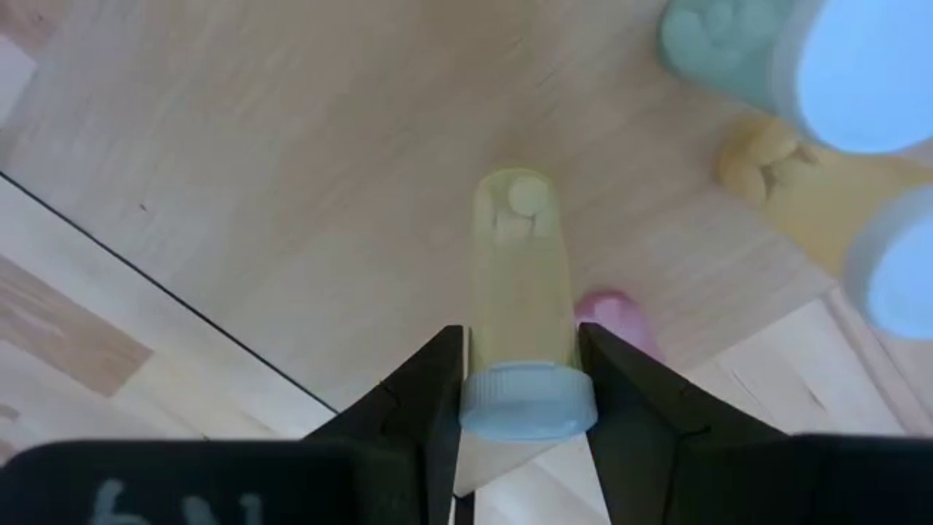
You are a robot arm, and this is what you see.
Relative to the camera, the wide white cap at 526,398 sits at a depth of eight centimetres.
